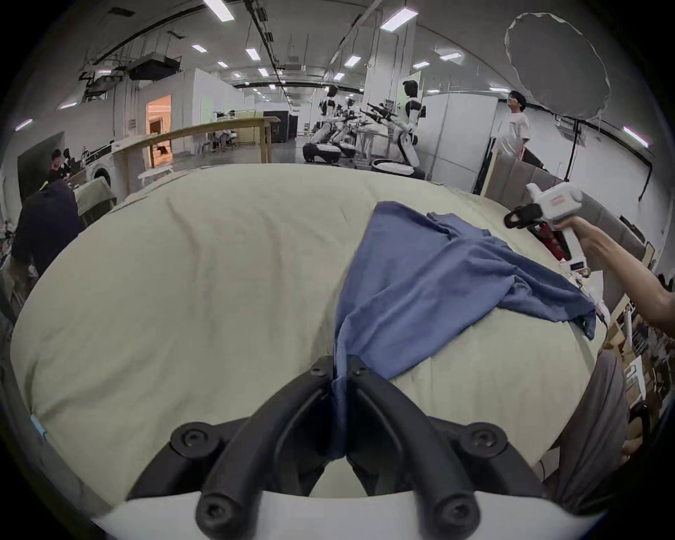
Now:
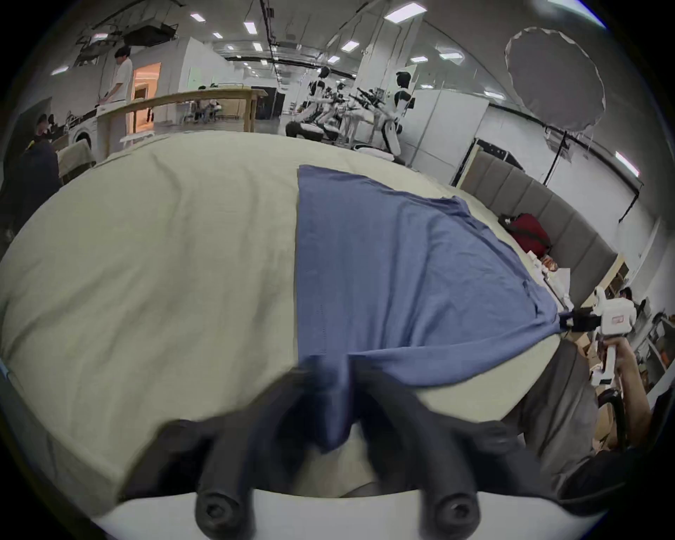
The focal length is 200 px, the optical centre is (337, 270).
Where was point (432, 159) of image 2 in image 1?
[452, 166]
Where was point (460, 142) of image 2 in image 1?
[476, 144]
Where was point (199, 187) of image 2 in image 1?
[214, 245]
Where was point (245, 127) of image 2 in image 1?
[263, 154]
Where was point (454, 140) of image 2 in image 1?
[470, 143]
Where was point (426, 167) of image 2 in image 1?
[447, 176]
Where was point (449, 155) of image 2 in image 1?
[468, 159]
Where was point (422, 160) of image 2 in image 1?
[442, 168]
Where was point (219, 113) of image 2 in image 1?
[235, 140]
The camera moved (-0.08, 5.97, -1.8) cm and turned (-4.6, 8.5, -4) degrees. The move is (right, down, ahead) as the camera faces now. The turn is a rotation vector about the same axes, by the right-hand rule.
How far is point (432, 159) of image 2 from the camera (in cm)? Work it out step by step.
In image 1: (452, 166)
Lens distortion: too large to triangulate
Depth by eye ≈ 266.2 cm
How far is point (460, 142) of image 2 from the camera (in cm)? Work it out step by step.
In image 1: (476, 144)
Lens distortion: too large to triangulate
Depth by eye ≈ 212.3 cm
